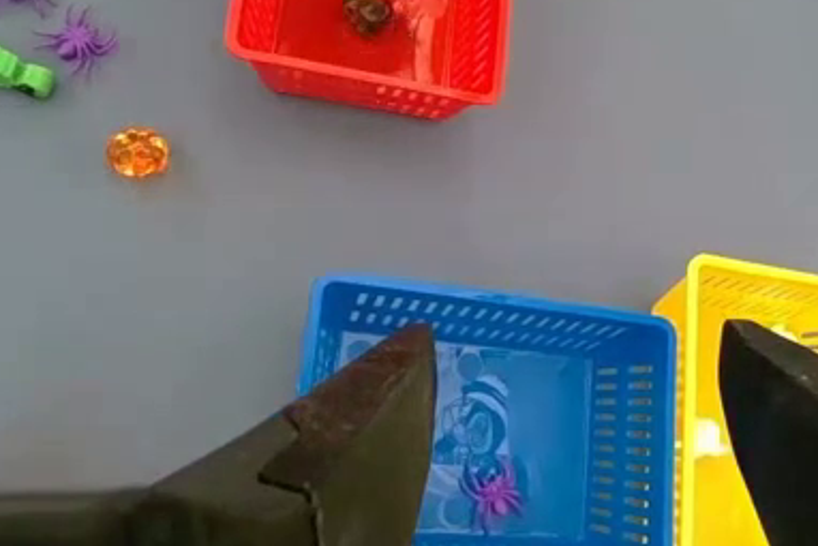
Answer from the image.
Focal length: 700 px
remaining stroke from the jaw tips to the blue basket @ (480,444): 17.0 centimeters
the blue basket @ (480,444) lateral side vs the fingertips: Left
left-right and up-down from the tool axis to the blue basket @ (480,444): 2.4 centimeters left and 14.0 centimeters down
